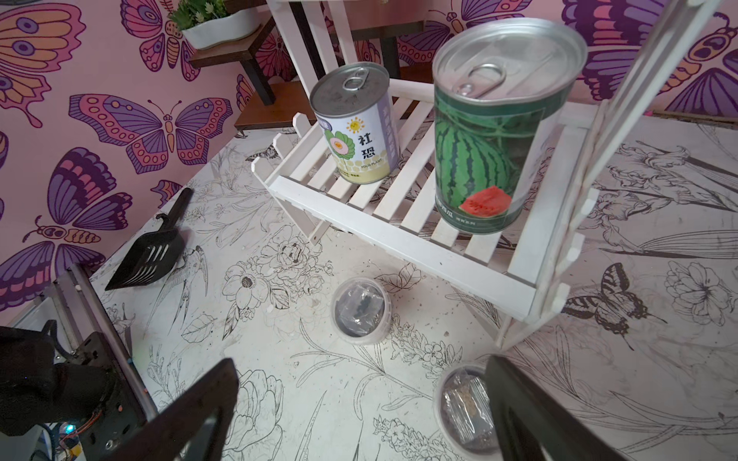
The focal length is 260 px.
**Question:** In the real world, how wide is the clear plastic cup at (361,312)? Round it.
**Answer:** That'd be about 7 cm.

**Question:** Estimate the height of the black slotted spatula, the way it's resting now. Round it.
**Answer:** It stands 3 cm high.

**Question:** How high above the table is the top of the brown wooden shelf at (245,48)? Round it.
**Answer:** It reaches 16 cm.

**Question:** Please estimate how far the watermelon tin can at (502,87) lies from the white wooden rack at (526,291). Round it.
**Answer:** They're about 13 cm apart.

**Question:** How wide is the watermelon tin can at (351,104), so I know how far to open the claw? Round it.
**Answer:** I'd say 6 cm.

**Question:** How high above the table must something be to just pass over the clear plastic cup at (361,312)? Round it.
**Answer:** Its top is 7 cm up.

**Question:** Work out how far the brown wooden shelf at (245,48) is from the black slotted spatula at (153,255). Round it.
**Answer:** Roughly 40 cm.

